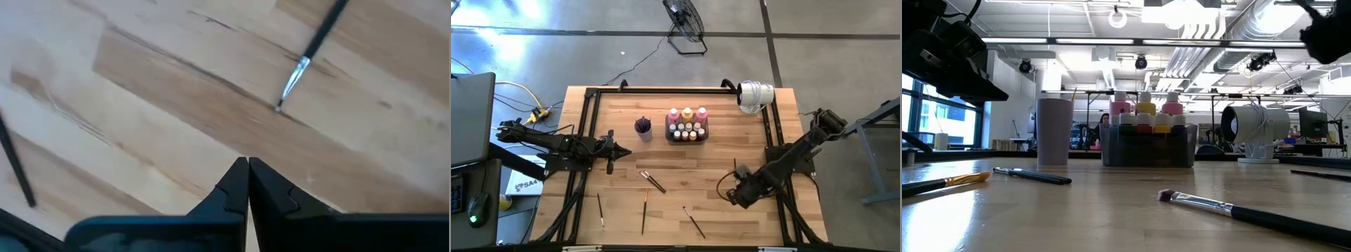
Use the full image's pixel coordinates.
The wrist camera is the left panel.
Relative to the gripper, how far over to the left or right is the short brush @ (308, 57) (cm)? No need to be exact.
Approximately 4 centimetres to the right.
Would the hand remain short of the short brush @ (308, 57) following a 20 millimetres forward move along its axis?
yes
